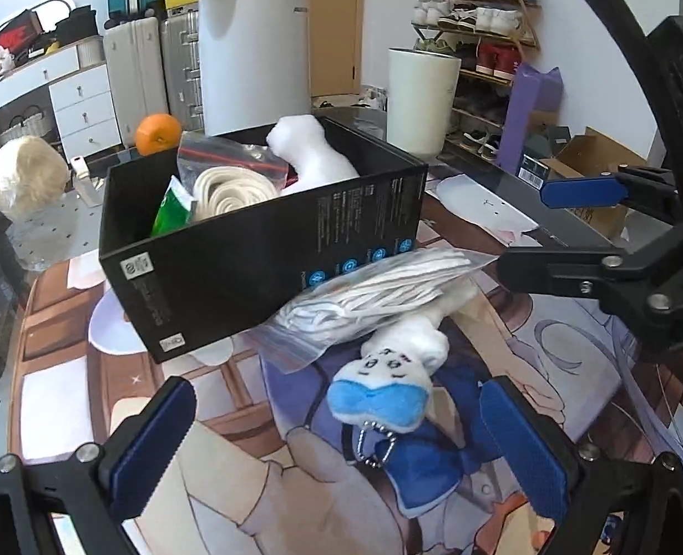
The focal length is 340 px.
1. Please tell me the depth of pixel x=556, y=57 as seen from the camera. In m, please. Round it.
1.08
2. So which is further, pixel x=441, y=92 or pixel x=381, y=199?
pixel x=441, y=92
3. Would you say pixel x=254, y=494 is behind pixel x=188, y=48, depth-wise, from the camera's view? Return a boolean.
False
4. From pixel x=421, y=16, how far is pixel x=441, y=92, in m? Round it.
1.54
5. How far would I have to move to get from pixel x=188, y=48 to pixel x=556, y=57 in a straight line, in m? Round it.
1.79
